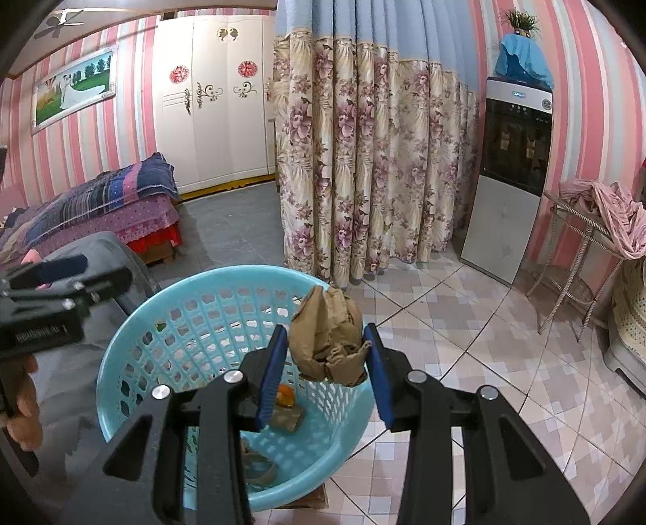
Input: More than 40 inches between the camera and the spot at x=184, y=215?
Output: yes
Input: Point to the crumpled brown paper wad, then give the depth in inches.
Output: x=327, y=343, 3.9 inches
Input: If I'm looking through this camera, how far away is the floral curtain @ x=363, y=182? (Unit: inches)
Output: 31.6 inches
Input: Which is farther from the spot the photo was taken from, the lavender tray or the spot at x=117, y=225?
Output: no lavender tray visible
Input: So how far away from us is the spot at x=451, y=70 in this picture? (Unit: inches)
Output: 27.7 inches
